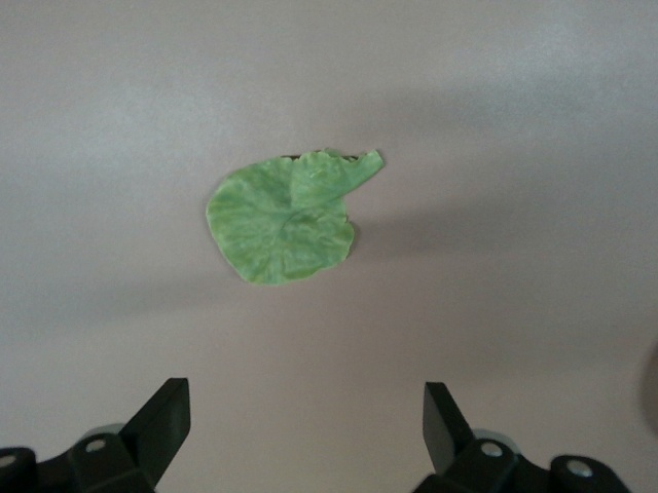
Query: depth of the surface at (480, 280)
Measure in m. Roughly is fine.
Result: ~0.35 m
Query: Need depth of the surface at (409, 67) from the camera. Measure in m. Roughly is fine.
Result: ~0.30 m
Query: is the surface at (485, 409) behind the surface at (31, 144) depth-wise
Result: yes
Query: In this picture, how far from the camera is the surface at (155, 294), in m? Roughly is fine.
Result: ~0.34 m
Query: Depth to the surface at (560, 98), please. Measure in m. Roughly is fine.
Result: ~0.30 m
